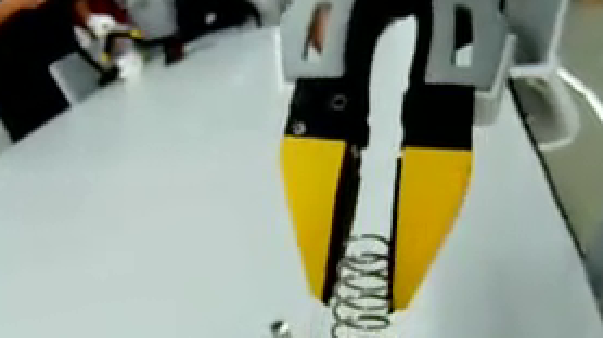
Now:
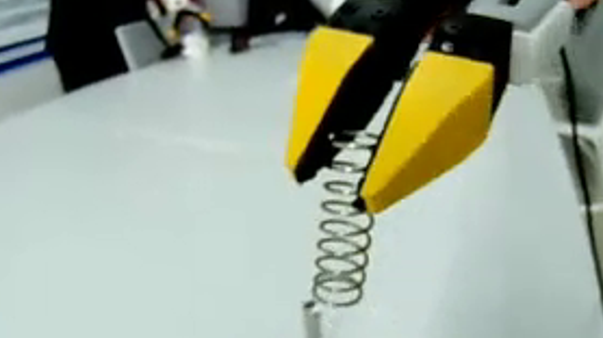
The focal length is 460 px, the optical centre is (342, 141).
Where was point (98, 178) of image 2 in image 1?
[59, 226]
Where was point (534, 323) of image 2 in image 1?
[512, 288]
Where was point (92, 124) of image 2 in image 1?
[45, 171]
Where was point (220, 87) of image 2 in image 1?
[163, 104]
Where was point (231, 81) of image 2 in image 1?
[172, 95]
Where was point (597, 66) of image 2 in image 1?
[533, 3]
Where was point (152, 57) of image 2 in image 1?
[90, 86]
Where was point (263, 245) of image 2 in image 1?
[228, 262]
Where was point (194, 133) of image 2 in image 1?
[143, 157]
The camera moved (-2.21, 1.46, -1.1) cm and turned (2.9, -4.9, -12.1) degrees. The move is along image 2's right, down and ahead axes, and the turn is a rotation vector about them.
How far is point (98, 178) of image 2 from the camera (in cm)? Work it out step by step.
Same point in image 1: (59, 226)
Lens distortion: too large to triangulate
Depth by eye ≈ 60.4 cm
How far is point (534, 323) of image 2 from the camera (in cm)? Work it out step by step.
Same point in image 1: (512, 288)
Lens distortion: too large to triangulate
Depth by eye ≈ 33.4 cm
